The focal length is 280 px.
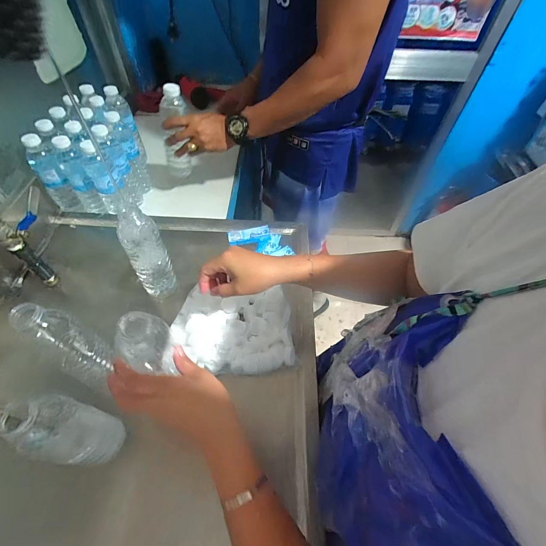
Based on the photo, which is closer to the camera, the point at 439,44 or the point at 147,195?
the point at 147,195

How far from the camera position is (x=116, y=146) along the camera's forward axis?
66.1 cm

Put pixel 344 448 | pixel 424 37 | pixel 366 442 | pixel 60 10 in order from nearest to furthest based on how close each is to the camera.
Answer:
pixel 366 442, pixel 344 448, pixel 60 10, pixel 424 37

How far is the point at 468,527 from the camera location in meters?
0.15

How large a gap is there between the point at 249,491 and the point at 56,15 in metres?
1.08

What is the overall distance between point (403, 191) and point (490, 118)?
69.5 cm

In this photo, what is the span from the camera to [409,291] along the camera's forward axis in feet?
1.47

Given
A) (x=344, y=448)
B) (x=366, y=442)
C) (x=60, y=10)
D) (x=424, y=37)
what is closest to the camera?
(x=366, y=442)

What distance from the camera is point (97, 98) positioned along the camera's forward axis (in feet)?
2.26

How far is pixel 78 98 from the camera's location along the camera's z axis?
2.307 feet

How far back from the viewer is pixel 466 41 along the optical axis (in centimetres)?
111.7

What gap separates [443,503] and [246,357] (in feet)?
1.13

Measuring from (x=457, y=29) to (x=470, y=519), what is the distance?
1532 mm

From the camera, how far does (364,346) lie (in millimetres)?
319

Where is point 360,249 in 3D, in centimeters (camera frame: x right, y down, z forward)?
(64.0, -16.8, 205.3)

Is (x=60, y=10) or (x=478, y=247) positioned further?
(x=60, y=10)

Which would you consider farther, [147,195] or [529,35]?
[529,35]

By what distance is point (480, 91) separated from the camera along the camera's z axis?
1272 mm

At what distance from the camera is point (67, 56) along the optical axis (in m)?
0.73

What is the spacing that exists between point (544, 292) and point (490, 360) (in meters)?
0.05

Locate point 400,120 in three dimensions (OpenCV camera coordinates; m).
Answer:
(0.601, -0.717, 1.327)

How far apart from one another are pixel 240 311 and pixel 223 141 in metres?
0.39

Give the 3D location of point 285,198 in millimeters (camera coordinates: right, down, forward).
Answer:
(43, -263, 999)
